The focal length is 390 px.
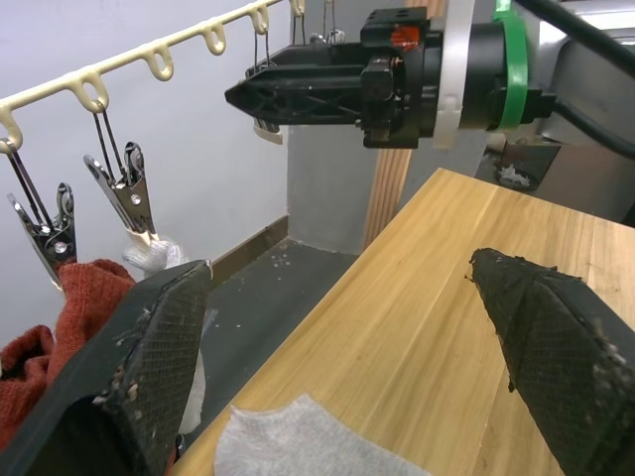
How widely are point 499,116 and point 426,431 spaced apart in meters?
0.247

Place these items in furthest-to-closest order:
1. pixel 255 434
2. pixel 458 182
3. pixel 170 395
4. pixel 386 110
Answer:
1. pixel 458 182
2. pixel 255 434
3. pixel 386 110
4. pixel 170 395

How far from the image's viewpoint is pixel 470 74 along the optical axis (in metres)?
0.167

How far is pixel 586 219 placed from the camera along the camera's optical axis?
0.551 meters

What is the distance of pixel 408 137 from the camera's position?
0.191 m

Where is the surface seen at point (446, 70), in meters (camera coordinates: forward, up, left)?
(0.167, 0.073, -0.057)

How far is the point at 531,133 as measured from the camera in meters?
0.189

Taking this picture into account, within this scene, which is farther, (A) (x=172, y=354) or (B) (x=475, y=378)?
(B) (x=475, y=378)

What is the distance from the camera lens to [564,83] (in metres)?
0.175

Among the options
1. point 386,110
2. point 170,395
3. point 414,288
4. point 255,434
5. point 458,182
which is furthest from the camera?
point 458,182

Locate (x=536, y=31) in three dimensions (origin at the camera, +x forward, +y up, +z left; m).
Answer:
(0.167, 0.091, -0.096)

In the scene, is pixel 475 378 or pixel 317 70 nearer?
pixel 317 70

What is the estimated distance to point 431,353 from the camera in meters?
0.362

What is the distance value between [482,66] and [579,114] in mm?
47

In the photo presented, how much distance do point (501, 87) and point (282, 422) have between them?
0.893ft

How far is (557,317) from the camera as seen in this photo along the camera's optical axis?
71mm

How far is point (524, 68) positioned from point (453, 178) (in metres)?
0.488

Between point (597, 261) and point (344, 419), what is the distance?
386 millimetres

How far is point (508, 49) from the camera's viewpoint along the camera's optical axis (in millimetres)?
162

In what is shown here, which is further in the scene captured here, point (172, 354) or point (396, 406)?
point (396, 406)

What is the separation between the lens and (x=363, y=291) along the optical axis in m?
0.423

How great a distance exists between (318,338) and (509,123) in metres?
0.262

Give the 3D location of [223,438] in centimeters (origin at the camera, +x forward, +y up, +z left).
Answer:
(29.0, -14.9, 6.9)
